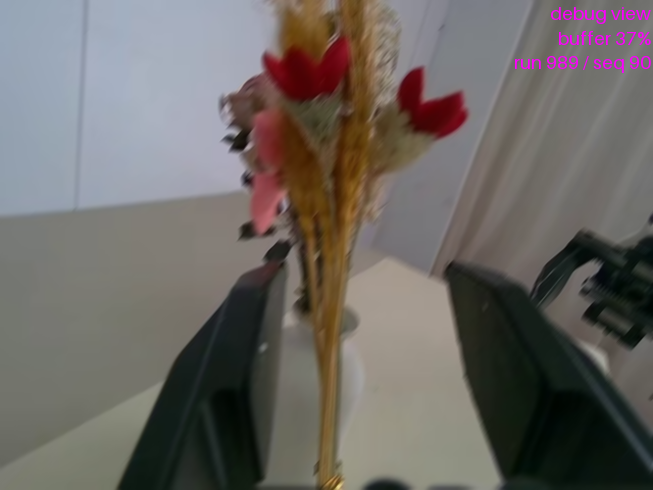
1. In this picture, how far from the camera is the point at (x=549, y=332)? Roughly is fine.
roughly 68 millimetres
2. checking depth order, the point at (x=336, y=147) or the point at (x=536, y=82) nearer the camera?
the point at (x=336, y=147)
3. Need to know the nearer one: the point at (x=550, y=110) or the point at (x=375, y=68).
the point at (x=375, y=68)
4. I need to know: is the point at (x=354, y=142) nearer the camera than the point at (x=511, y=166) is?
yes
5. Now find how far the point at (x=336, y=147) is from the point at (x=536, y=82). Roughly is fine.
roughly 1385 millimetres
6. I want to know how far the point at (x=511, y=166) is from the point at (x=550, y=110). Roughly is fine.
roughly 200 millimetres
